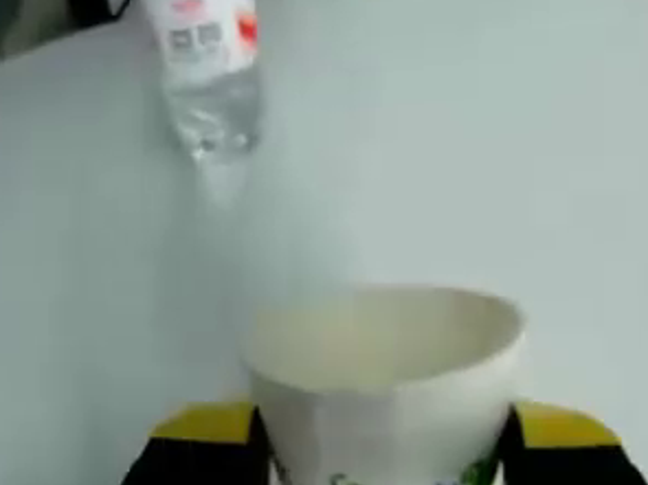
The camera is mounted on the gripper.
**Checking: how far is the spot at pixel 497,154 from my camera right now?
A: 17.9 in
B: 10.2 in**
B

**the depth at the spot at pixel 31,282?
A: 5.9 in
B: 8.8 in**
B

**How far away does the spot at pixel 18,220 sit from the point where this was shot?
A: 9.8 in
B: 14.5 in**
A

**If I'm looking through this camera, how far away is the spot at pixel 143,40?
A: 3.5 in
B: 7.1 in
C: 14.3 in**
C

